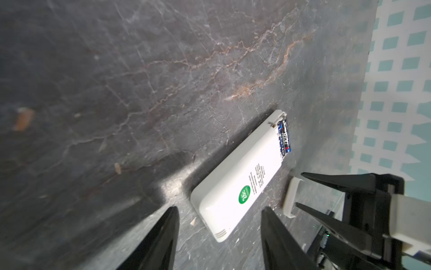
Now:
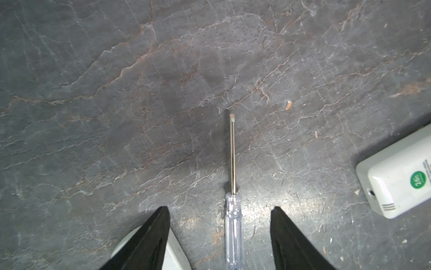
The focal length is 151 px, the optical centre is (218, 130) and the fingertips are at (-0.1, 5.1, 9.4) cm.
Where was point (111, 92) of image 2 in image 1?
out of view
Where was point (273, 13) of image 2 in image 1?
out of view
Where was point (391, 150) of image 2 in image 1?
[222, 169]
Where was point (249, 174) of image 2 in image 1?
out of view
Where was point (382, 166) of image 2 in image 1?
[211, 196]
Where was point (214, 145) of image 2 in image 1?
out of view
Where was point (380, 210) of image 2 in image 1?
[214, 237]
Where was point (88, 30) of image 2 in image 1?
out of view
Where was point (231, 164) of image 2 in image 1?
out of view
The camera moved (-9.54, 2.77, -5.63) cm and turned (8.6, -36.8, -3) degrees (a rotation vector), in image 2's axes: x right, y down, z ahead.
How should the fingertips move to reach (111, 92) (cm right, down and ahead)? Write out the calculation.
Match in image 1: out of view, so can't triangulate
Depth by eye ≈ 14.0 cm
Right of the camera ≈ -9.9 cm
Down from the camera ≈ -3.3 cm
From the fingertips = (right, down, depth) - fingertips = (-9.9, -3.3, 14.0) - (-0.1, 5.1, 9.4) = (-9.8, -8.4, 4.6) cm
If I closed now, would that point be between the fingertips? no
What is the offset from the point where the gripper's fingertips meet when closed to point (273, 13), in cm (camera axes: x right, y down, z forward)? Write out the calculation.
Match in image 1: out of view, so can't triangulate
Depth by eye ≈ 14.3 cm
Right of the camera ≈ 5.2 cm
Down from the camera ≈ -10.4 cm
From the fingertips = (right, down, depth) - fingertips = (5.2, -10.4, 14.3) - (-0.1, 5.1, 9.4) = (5.3, -15.5, 4.9) cm
If I closed now, would that point be between the fingertips? no
